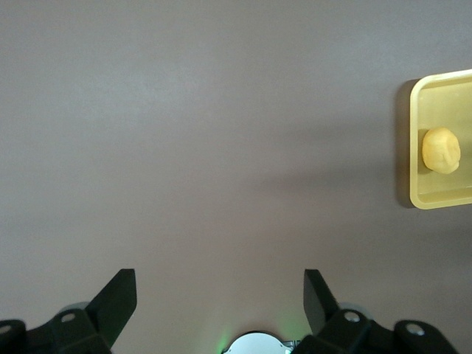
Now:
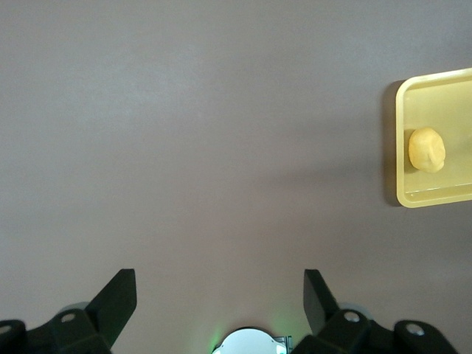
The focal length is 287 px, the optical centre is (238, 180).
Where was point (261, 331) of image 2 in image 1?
[269, 335]
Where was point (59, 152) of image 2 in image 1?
[65, 151]
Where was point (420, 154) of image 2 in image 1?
[435, 154]
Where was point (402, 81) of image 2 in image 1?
[416, 80]
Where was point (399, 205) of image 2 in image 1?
[412, 207]
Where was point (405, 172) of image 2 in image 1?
[419, 173]
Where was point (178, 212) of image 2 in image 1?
[186, 213]
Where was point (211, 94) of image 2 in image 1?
[221, 92]
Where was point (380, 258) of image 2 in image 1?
[392, 261]
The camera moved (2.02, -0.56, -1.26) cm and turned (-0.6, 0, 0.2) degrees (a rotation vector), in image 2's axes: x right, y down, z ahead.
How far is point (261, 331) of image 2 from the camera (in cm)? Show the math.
Same point in image 1: (269, 335)
Lens distortion: small
Corrected for the turn = (269, 335) rotated by (0.6, 0, -0.2) degrees = (269, 331)
Parallax in x = 269 - 261 = 8 px, too small to triangulate
Depth ~ 69.5 cm
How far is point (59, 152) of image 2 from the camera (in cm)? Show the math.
Same point in image 1: (65, 151)
Lens distortion: small
Corrected for the turn = (65, 151) rotated by (0.6, 0, -0.2) degrees = (65, 149)
Parallax in x = 65 - 59 = 6 px, too small to triangulate
Depth ~ 59.9 cm
